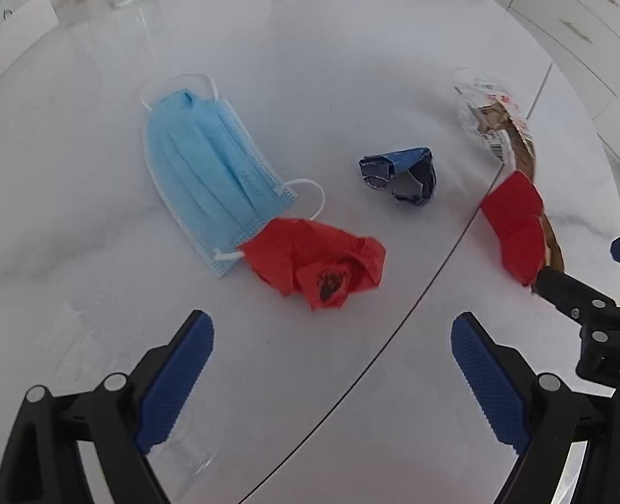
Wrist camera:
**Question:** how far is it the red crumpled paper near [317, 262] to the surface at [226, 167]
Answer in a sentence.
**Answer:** A straight line from the red crumpled paper near [317, 262] to the surface at [226, 167] would be 0.085 m long.

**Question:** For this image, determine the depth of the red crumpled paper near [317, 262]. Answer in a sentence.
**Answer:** Looking through the camera, the red crumpled paper near [317, 262] is about 0.161 m away.

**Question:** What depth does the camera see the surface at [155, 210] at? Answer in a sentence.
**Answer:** The surface at [155, 210] has a depth from the camera of 0.215 m.

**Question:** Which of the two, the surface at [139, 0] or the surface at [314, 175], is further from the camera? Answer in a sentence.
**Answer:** Of the surface at [139, 0] and the surface at [314, 175], the one sitting further away is the surface at [139, 0].

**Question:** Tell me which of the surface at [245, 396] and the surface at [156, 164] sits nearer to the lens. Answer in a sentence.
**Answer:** For the surface at [245, 396] versus the surface at [156, 164], closer to the camera is the surface at [245, 396].

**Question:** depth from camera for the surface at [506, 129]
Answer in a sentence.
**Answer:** Relative to the camera, the surface at [506, 129] sits at a depth of 0.192 m.

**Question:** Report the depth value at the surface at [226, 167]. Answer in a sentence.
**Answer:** The estimated depth of the surface at [226, 167] from the camera is 0.190 m.

